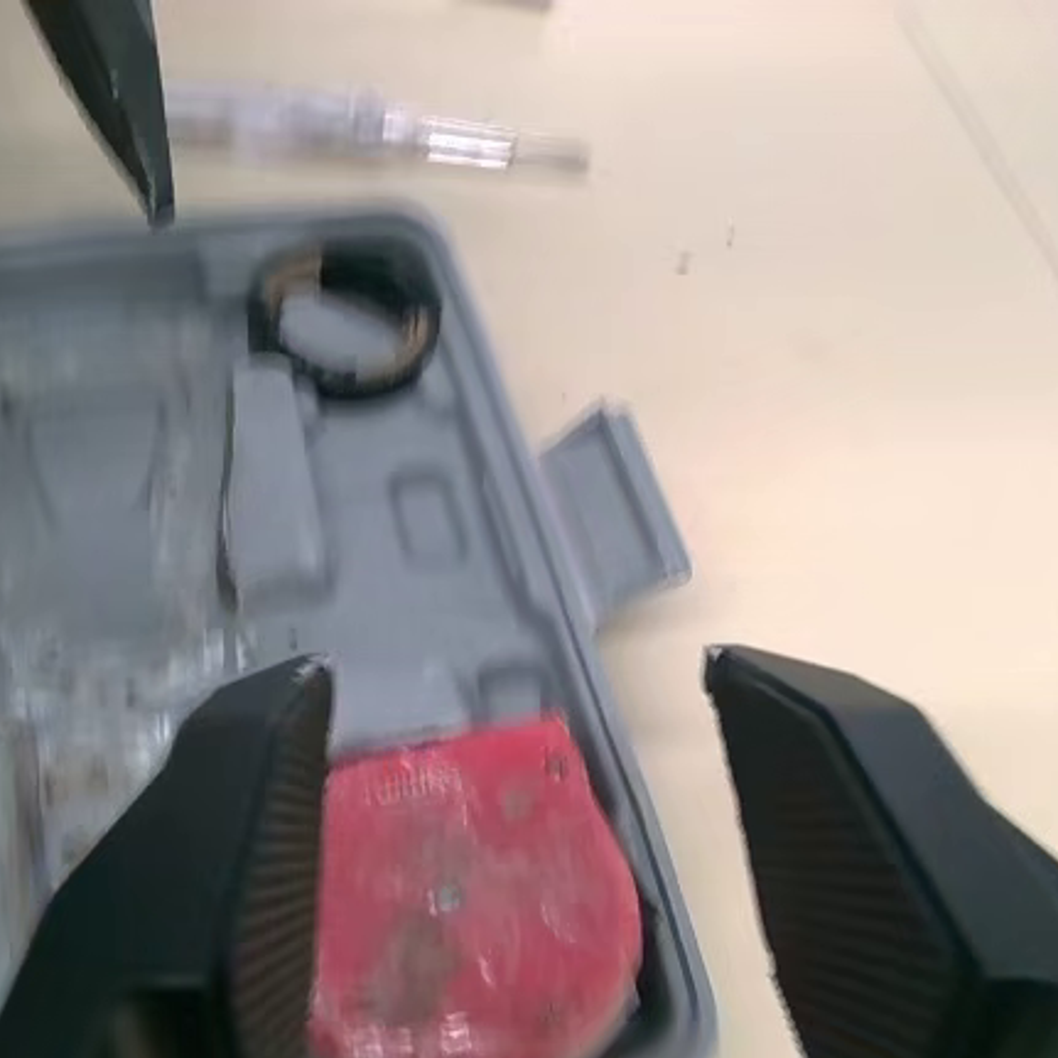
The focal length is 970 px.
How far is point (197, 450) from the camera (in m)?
0.216
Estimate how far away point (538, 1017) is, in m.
0.154
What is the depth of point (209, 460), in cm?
21.5
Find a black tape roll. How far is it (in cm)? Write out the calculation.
Location: (381, 276)
Edge pixels: (249, 319), (438, 319)
Span in pixels = 438 - 249 = 189 px
True span ≈ 4.5 cm
Distance = focal length * true span / span in pixels = 970 * 4.5 / 189 = 23.1 cm
